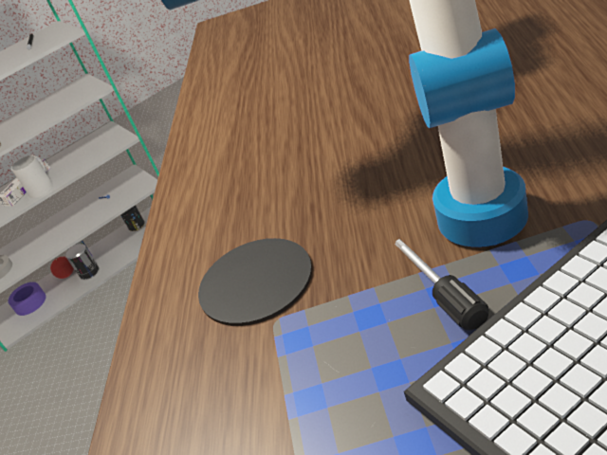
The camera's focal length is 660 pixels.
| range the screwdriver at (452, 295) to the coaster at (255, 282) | 18 cm. |
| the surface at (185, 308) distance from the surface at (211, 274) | 4 cm. |
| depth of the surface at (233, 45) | 102 cm. |
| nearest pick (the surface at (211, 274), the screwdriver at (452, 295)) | The screwdriver at (452, 295). |
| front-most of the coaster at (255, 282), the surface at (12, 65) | The coaster at (255, 282). |
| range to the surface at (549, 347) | 42 cm. |
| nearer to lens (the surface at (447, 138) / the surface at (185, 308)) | The surface at (447, 138). |
